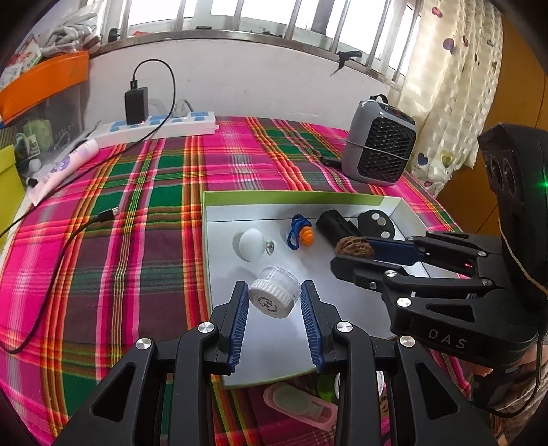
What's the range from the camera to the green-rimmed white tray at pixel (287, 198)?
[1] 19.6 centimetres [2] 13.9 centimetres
1
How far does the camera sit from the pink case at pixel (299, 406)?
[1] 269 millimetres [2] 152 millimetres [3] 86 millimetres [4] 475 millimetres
3
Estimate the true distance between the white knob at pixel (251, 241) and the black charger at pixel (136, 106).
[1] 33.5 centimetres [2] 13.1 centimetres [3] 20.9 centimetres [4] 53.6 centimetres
1
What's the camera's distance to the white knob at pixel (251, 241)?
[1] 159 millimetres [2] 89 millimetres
1
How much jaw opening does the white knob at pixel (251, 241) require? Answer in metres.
0.025 metres
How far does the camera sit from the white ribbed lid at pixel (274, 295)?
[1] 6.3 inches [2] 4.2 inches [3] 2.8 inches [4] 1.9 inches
2
